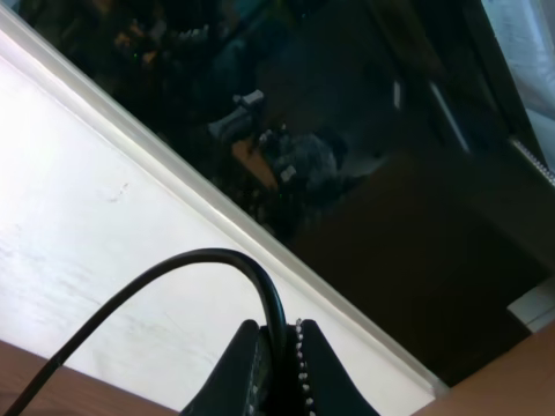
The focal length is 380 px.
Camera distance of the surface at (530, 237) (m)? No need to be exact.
0.80

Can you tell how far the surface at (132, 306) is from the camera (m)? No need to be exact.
0.57

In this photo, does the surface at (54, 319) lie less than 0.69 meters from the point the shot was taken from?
Yes

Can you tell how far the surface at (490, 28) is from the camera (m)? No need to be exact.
0.58

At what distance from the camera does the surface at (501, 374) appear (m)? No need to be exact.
0.85

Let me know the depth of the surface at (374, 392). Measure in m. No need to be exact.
0.84

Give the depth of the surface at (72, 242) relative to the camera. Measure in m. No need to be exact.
0.49

